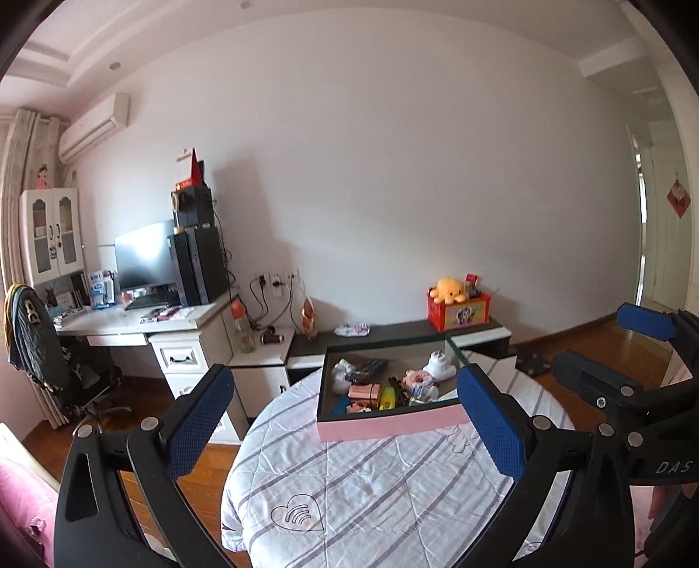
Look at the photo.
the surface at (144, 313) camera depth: 113.8 cm.
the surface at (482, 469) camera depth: 27.5 cm.
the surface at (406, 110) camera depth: 130.7 cm.
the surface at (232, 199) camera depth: 139.3 cm.
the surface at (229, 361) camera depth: 123.7 cm.
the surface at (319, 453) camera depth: 35.7 cm.
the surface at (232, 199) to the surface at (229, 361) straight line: 89.3 cm.
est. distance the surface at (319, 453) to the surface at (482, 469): 24.5 cm.
